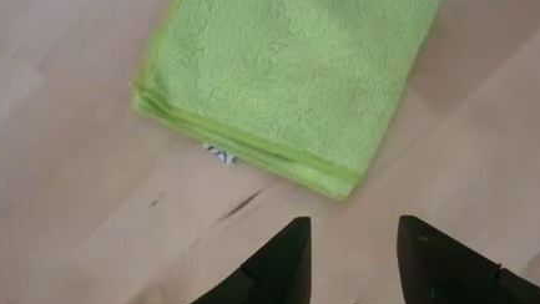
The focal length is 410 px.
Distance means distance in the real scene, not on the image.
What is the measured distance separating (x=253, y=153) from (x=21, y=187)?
0.15 meters

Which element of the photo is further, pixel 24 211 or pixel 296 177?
pixel 24 211

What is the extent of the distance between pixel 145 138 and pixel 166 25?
0.228 ft

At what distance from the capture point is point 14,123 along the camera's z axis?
271 mm

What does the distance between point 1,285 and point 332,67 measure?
24.0 cm

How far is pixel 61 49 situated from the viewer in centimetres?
27.4

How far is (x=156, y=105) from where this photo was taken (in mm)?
242

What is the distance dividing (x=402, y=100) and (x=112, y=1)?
0.19 meters

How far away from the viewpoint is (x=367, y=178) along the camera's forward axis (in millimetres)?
236

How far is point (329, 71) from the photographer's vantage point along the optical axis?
239mm

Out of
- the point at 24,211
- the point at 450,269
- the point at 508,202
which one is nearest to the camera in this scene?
the point at 450,269

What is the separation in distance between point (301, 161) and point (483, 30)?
0.14 metres

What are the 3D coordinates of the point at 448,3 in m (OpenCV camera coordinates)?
(0.110, -0.092, 0.242)

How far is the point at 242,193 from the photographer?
0.24 meters

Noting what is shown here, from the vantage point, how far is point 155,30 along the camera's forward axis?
26.7cm

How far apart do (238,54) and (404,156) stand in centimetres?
11.6

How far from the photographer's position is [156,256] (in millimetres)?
248

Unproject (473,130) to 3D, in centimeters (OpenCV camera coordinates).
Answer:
(12.2, -1.3, 23.1)

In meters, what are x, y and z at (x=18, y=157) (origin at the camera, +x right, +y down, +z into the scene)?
(-0.157, 0.004, 0.268)

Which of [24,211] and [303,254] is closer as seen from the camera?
[303,254]

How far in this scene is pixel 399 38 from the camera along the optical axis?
23.9 cm

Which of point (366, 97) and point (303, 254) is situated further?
point (366, 97)

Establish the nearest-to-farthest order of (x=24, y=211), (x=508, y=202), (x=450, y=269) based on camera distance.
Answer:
(x=450, y=269)
(x=508, y=202)
(x=24, y=211)
